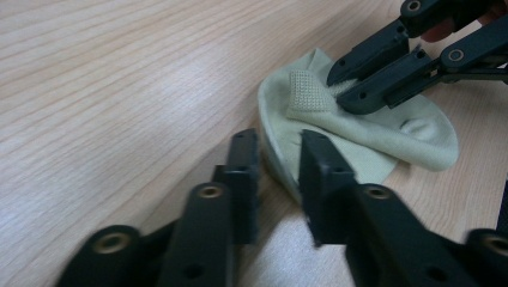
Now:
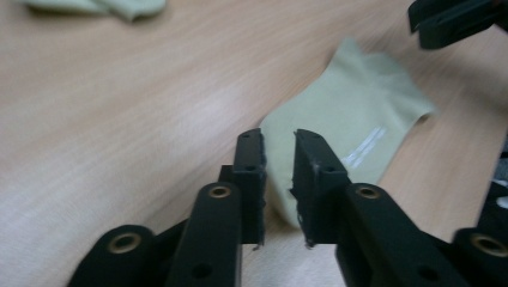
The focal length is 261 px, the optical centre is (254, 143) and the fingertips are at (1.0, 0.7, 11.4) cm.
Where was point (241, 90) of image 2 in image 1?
[226, 48]
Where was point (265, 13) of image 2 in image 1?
out of view
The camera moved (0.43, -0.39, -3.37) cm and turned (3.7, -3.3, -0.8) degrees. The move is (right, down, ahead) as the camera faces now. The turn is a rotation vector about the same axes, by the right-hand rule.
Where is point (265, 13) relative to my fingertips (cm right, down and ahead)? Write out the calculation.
In image 1: out of view, so can't triangulate
Depth by eye ≈ 23.2 cm
Right of the camera = (x - centre x) · depth / focal length = (265 - 254) · 23.2 / 261 = 1.0 cm
Down from the camera = (y - centre y) · depth / focal length = (13 - 143) · 23.2 / 261 = -11.6 cm
From the fingertips = (right, down, depth) - fingertips = (1.0, -11.6, 23.2) - (1.0, 0.7, 11.4) = (0.0, -12.3, 11.8) cm
If I closed now, would that point be between the fingertips? no
